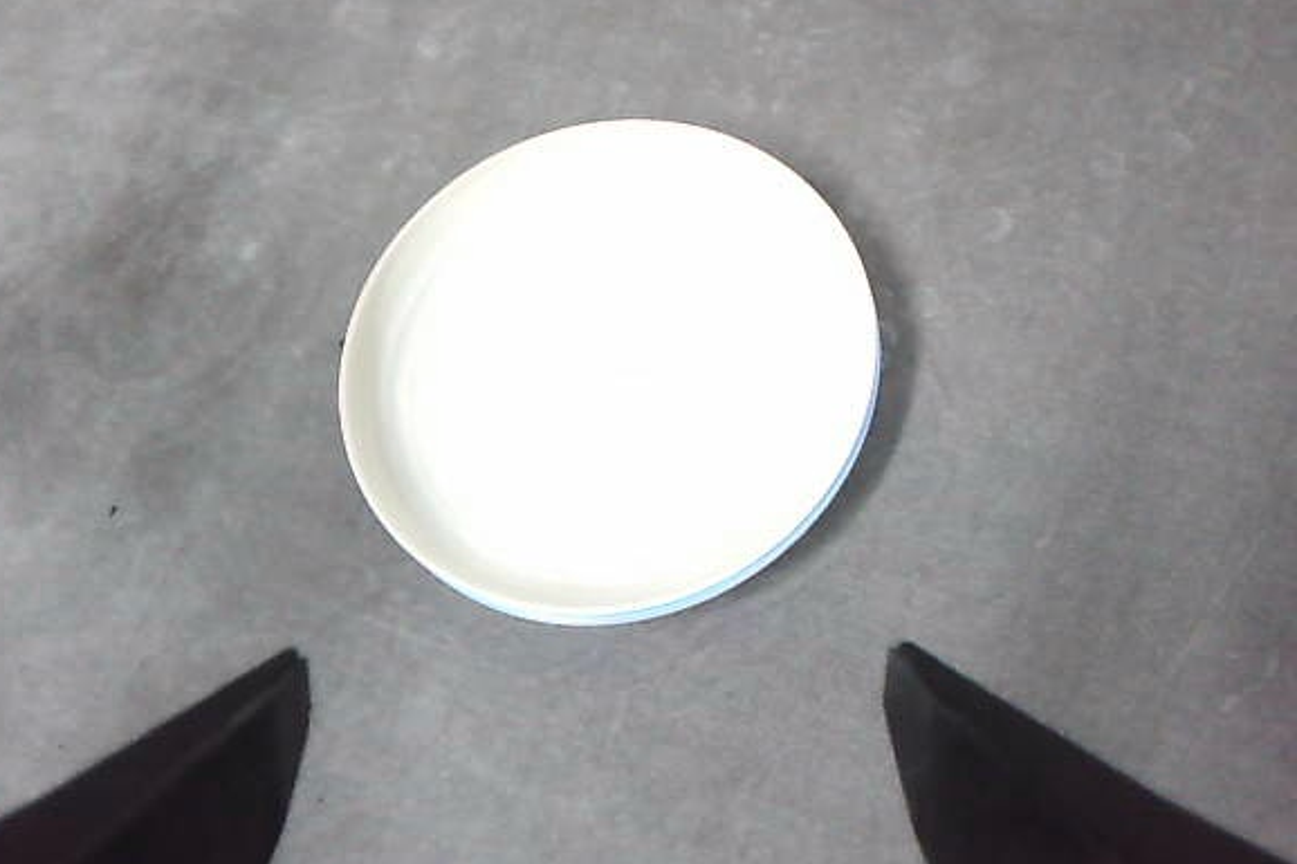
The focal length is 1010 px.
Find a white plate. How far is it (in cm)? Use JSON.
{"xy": [606, 366], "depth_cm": 40.3}
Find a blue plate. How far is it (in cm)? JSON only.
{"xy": [856, 429], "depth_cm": 34.8}
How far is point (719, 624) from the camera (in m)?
0.356
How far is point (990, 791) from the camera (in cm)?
9.5
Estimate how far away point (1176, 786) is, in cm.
30.0
